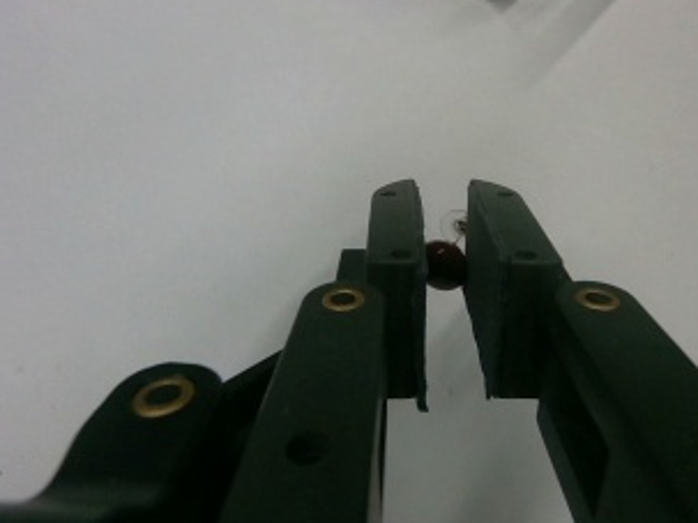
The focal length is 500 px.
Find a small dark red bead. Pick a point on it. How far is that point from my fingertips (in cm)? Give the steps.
Where the fingertips would meet: at (452, 255), depth ≈ 11.2 cm
Small dark red bead: at (443, 263), depth ≈ 10.8 cm
Ahead = object depth − fingertip depth = 10.8 − 11.2 = -0.4 cm
Right of the fingertips ≈ -0.2 cm
Down from the fingertips ≈ 0.2 cm
Straight-line distance = √(ahead² + right² + down²) = √((-0.4)² + (-0.2)² + 0.2²) = 0.5 cm
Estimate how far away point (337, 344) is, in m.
0.067
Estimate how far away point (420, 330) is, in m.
0.087
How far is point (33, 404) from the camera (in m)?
0.126
